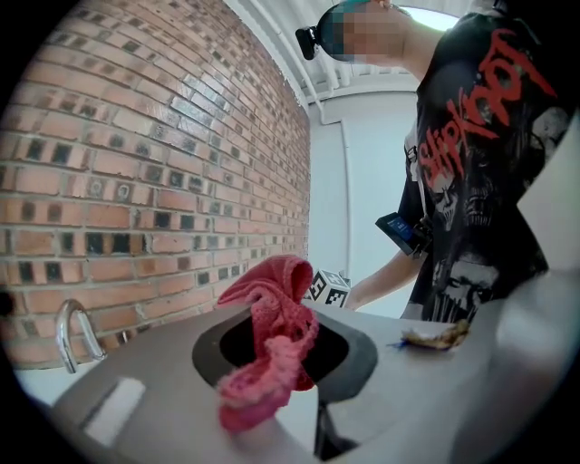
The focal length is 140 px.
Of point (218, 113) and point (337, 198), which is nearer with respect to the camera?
point (218, 113)

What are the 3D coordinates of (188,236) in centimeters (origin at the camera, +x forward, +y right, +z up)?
(36.7, -32.5, -1.9)

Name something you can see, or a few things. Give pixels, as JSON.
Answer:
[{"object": "red cloth", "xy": [272, 350]}]

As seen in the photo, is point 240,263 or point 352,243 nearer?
point 240,263

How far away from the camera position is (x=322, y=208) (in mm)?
1288

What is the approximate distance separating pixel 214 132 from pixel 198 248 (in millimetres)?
427

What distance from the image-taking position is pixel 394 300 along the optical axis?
930 mm

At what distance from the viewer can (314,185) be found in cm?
132.9

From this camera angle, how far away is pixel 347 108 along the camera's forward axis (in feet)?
3.85

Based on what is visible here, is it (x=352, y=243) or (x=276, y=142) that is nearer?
(x=276, y=142)

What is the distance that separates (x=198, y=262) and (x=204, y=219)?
0.14 metres

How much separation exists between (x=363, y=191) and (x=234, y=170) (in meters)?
1.06

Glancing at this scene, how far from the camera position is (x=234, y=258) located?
0.54 m

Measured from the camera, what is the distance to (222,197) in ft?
1.58

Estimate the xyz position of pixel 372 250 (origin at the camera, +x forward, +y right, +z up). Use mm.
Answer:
(1075, 680, -178)

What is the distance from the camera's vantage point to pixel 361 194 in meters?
1.13

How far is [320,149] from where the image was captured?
131.4 centimetres

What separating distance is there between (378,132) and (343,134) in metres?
0.36
